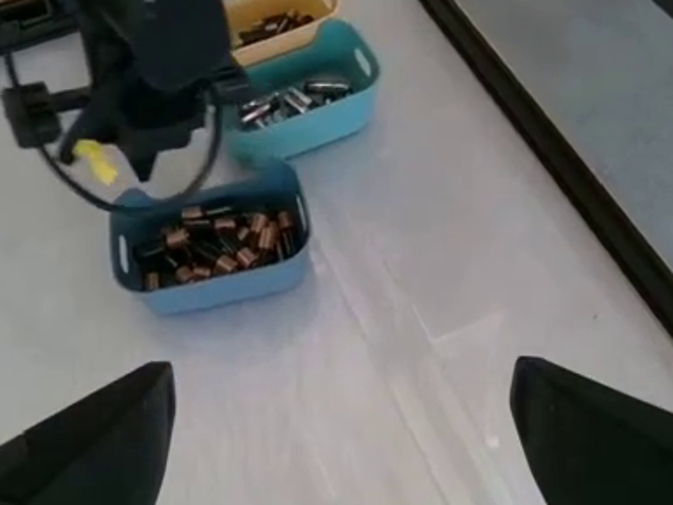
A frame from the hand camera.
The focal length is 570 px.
Sideways move to line up with the batteries located at (214, 241), please. In inches, please. -> 2.9 in left.
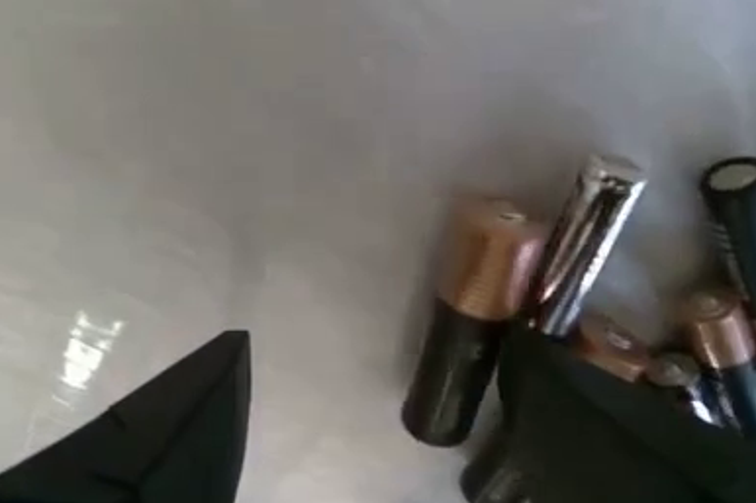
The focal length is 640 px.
Sideways move to line up with the copper-topped dark battery located at (453, 355), please. In inches, please. -> 0.5 in right.
